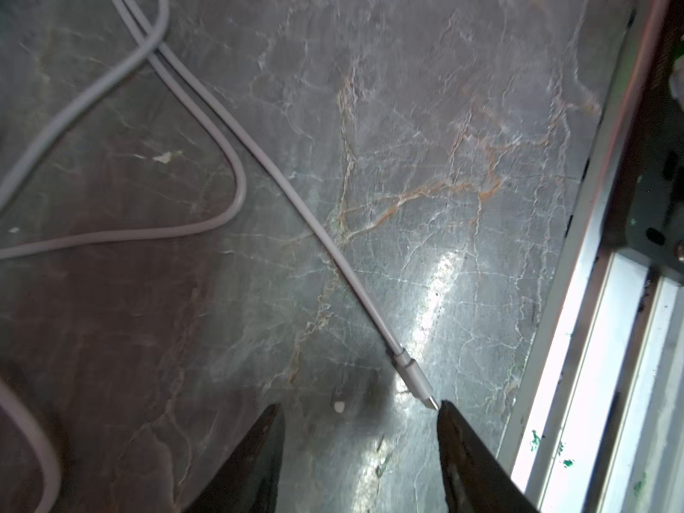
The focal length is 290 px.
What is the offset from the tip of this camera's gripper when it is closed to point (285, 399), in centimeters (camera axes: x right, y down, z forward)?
(-3.0, 0.7, 2.9)

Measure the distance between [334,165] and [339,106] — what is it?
0.086 feet

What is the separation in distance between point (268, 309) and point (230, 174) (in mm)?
58

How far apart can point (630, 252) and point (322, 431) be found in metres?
0.17

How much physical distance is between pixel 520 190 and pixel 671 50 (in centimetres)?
10.7

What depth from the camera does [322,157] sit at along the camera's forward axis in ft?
0.43

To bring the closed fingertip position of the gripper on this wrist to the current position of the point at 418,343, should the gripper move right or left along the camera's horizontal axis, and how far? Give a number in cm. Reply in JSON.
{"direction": "right", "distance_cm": 2.9}

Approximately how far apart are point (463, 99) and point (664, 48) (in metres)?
0.12

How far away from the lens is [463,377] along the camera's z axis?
0.13m

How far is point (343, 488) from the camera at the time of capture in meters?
0.12

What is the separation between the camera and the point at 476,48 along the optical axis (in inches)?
5.53

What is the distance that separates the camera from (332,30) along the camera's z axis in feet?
0.45

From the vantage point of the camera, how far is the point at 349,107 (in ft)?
0.44

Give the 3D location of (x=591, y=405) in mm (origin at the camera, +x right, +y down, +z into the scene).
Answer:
(120, 67, 132)

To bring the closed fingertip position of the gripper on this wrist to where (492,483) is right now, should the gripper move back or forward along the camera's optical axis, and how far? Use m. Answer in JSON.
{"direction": "back", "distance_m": 0.034}

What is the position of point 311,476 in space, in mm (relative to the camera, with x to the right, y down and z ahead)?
(-13, 87, 123)

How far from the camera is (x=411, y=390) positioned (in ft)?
0.42

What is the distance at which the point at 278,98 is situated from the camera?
13.3 centimetres

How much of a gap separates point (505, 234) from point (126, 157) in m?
0.17

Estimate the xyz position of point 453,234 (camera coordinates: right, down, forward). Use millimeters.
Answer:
(53, -10, 134)

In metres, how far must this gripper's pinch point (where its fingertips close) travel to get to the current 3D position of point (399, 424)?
0.04

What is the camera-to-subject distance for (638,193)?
0.423 ft
